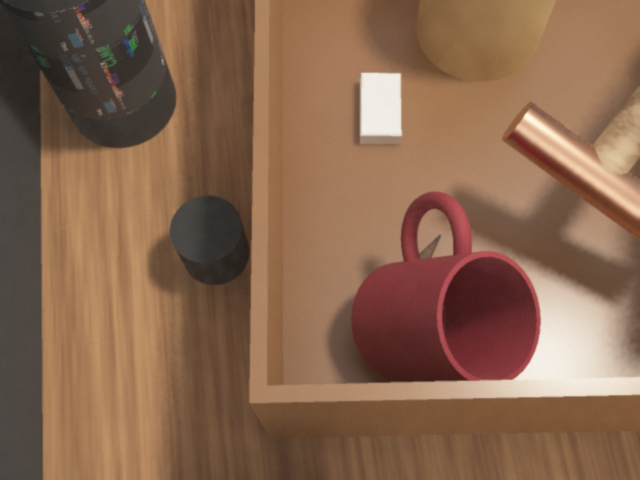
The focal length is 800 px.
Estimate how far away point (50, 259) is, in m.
0.53
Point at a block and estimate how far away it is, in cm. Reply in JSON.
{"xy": [380, 108], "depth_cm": 54.7}
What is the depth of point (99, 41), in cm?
45.2
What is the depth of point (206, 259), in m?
0.48
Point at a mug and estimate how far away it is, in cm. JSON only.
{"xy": [472, 308], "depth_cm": 47.6}
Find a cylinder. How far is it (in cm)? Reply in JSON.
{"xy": [210, 239], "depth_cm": 48.6}
